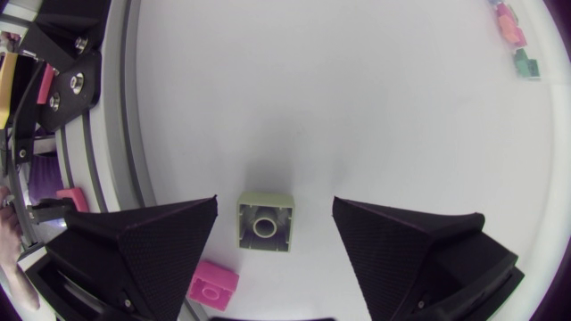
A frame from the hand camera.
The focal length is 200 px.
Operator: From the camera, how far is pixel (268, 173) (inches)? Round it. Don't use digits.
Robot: Five inches.
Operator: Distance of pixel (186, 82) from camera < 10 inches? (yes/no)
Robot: Yes.
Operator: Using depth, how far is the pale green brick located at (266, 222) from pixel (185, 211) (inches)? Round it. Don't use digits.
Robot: Two inches.
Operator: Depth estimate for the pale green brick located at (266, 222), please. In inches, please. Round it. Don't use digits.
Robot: Four inches.
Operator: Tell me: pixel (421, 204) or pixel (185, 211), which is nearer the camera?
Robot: Pixel (185, 211).
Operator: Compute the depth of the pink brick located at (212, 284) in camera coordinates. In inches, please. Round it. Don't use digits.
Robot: Five inches.
